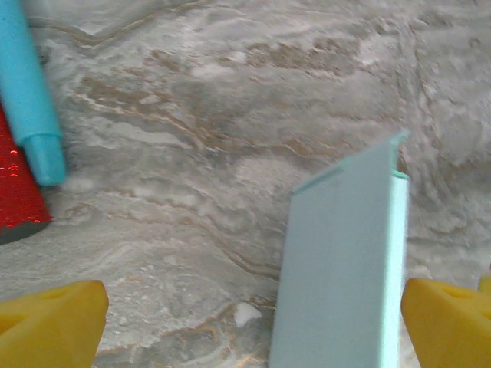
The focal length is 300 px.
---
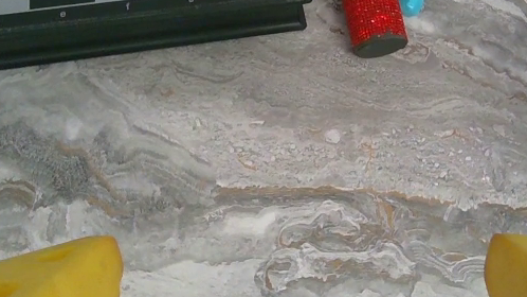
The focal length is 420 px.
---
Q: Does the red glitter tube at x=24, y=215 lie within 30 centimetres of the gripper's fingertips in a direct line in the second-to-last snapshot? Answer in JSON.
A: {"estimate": true}
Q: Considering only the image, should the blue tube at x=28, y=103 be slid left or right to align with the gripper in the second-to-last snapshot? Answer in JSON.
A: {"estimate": "right"}
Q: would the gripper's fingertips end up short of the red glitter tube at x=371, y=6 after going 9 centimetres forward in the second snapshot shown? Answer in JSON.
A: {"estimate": true}
